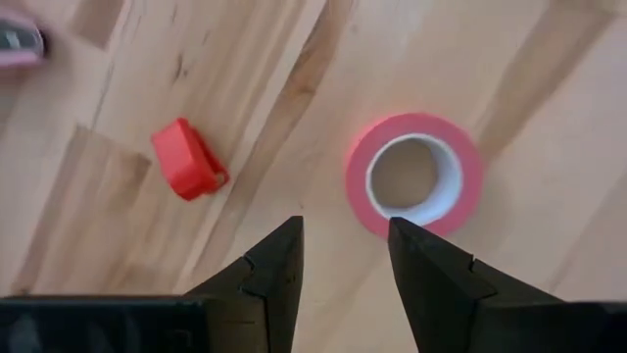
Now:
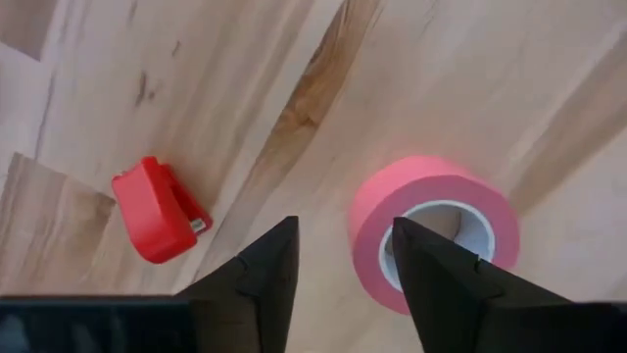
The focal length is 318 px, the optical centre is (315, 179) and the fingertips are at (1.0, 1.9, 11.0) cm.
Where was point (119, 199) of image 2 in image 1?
[157, 151]
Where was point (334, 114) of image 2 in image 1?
[326, 83]
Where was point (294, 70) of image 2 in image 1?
[293, 50]
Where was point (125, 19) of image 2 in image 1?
[170, 17]
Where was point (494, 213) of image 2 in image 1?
[456, 144]
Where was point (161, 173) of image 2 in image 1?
[191, 132]
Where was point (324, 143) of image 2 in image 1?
[320, 105]
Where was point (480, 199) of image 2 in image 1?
[445, 133]
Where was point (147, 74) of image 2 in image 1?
[183, 56]
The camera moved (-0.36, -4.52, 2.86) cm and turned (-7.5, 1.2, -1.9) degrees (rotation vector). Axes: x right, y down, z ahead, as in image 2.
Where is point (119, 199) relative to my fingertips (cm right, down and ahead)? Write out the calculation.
In image 1: (157, 151)
Lens distortion: small
With the camera's turn undone = (157, 151) rotated by (7.5, -1.2, 1.9) degrees = (147, 102)
Parallax in y = 102 - 199 = -97 px
Pixels from centre = 102 - 179 = -77 px
Depth = (focal length * move down - pixels from centre * move ahead) / parallax = (318 * (-4.52) - (-77) * 2.86) / (-97) = (-1437.36 - (-220.22)) / (-97) = -1217.14 / (-97) = 12.5 cm
Right of the camera = (x - centre x) * depth / focal length = (119 - 315) * 12.5 / 318 = -7.7 cm
Down from the camera = (y - centre y) * depth / focal length = (199 - 179) * 12.5 / 318 = 0.8 cm
From the fingertips = (right, down, depth) - fingertips = (-7.7, 0.8, 12.5) - (1.0, 1.9, 11.0) = (-8.7, -1.1, 1.5) cm
Between the fingers? no
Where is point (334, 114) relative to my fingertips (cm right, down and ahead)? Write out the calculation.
In image 1: (326, 83)
Lens distortion: small
With the camera's turn undone = (326, 83) rotated by (7.5, -1.2, 1.9) degrees = (324, 36)
Parallax in y = 36 - 114 = -78 px
Pixels from centre = 36 - 179 = -143 px
Depth = (focal length * move down - pixels from centre * move ahead) / parallax = (318 * (-4.52) - (-143) * 2.86) / (-78) = (-1437.36 - (-408.98)) / (-78) = -1028.38 / (-78) = 13.2 cm
Right of the camera = (x - centre x) * depth / focal length = (334 - 315) * 13.2 / 318 = 0.8 cm
Down from the camera = (y - centre y) * depth / focal length = (114 - 179) * 13.2 / 318 = -2.7 cm
From the fingertips = (right, down, depth) - fingertips = (0.8, -2.7, 13.2) - (1.0, 1.9, 11.0) = (-0.2, -4.6, 2.2) cm
Between the fingers? no
